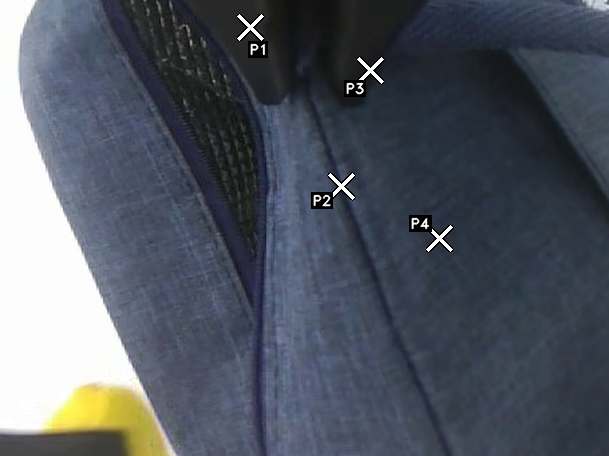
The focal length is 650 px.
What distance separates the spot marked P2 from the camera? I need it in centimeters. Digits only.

10.9

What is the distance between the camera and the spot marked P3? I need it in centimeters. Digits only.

10.3

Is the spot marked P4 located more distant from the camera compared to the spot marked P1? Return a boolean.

True

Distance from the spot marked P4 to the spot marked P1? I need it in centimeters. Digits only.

4.9

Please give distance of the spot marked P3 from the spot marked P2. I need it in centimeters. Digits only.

1.9

